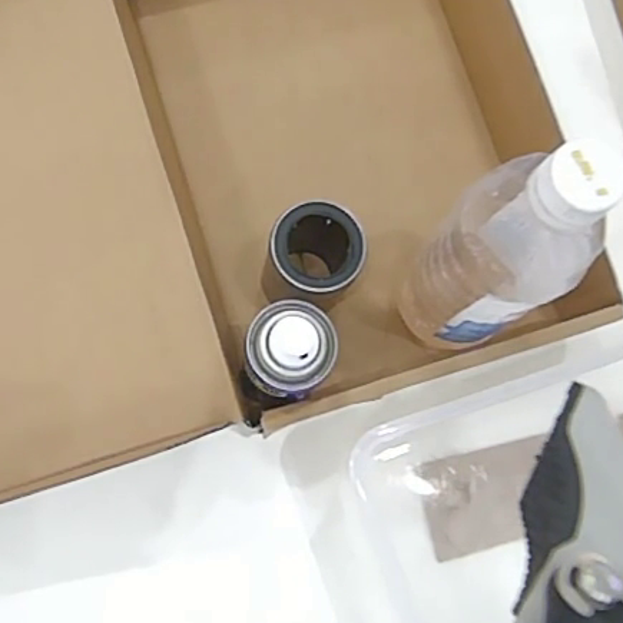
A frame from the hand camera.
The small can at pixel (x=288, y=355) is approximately 4.3 centimetres in width.
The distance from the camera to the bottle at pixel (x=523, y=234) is 27.7 centimetres.
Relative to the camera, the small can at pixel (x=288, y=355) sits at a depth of 31.9 centimetres.
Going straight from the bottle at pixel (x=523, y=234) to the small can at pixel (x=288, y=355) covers 11.4 centimetres.
